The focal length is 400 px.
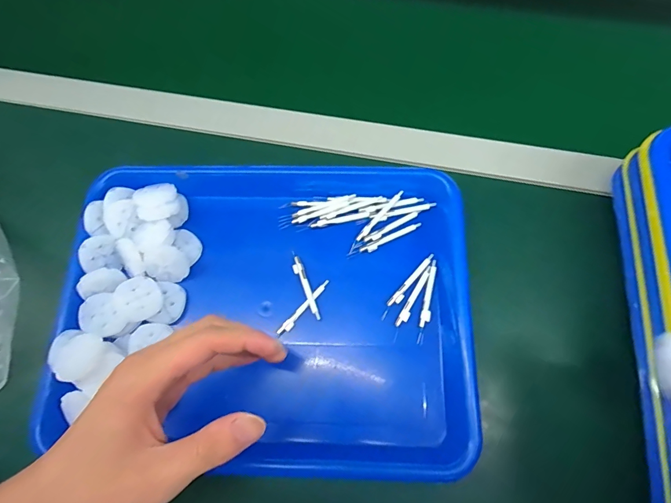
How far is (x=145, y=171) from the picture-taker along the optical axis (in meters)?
0.367

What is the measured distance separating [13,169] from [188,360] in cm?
42.4

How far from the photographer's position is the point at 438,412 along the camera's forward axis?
0.304 meters

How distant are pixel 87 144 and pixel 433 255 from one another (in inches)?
16.94

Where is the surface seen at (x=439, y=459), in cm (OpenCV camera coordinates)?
(7.6, 15.1, 28.8)

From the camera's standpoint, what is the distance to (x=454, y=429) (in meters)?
0.294

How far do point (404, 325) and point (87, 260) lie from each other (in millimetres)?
275

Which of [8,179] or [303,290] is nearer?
[303,290]

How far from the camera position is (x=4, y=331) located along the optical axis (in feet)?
1.061

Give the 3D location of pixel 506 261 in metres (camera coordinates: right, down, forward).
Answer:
(0.158, 0.009, 0.372)

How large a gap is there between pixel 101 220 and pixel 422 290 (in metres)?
0.287

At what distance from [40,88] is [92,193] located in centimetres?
28.1

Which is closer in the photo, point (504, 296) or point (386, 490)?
point (386, 490)

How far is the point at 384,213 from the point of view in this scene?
362 millimetres

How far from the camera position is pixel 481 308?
1.185 feet

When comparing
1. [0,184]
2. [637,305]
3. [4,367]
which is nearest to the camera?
[637,305]

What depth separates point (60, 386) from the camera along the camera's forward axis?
0.294 m

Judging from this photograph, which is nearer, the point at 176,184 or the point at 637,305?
the point at 637,305

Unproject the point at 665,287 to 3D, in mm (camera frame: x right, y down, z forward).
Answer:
(228, 25, 279)

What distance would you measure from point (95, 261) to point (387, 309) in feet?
0.839

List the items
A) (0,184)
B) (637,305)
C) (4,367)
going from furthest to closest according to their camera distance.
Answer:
(0,184) → (4,367) → (637,305)

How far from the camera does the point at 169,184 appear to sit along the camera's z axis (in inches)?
14.44

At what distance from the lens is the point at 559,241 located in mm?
361
